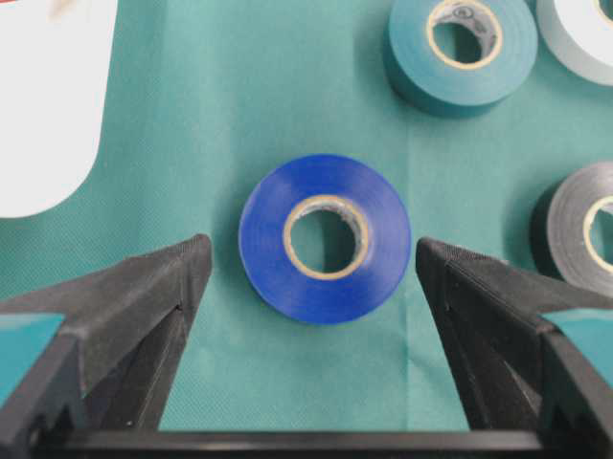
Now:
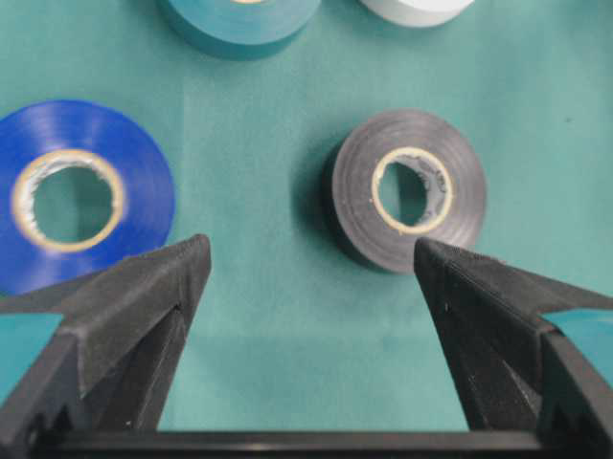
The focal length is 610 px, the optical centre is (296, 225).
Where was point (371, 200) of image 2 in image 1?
[582, 243]
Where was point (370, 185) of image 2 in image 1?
[581, 230]
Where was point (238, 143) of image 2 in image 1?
[455, 191]
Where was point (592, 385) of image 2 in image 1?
on the gripper
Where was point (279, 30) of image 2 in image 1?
[496, 93]
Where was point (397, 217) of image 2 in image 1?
[603, 260]
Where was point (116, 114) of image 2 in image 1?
[362, 166]
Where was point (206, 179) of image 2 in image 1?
[429, 222]
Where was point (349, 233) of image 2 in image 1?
[563, 273]
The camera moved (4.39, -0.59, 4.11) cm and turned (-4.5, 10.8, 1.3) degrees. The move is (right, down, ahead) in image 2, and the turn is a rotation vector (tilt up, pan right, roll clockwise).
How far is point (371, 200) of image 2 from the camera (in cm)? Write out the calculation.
Match in image 1: (582, 243)
Lens distortion: small
Corrected for the turn = (582, 243) rotated by (4.5, -10.8, -1.3) degrees = (452, 190)
Parallax in x = 452 - 371 = 81 px
Pixels from centre = 452 - 296 = 156 px
Depth = (focal length * move right - pixels from centre * move ahead) / parallax = (610 * 4.39 - 156 * 4.11) / 81 = (2677.9 - 641.16) / 81 = 2036.74 / 81 = 25.1 cm
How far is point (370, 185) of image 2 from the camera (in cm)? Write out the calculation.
Match in image 1: (581, 230)
Lens distortion: small
Corrected for the turn = (581, 230) rotated by (4.5, -10.8, -1.3) degrees = (451, 178)
Parallax in x = 451 - 370 = 81 px
Pixels from centre = 451 - 296 = 155 px
Depth = (focal length * move right - pixels from centre * move ahead) / parallax = (610 * 4.39 - 155 * 4.11) / 81 = (2677.9 - 637.05) / 81 = 2040.85 / 81 = 25.2 cm
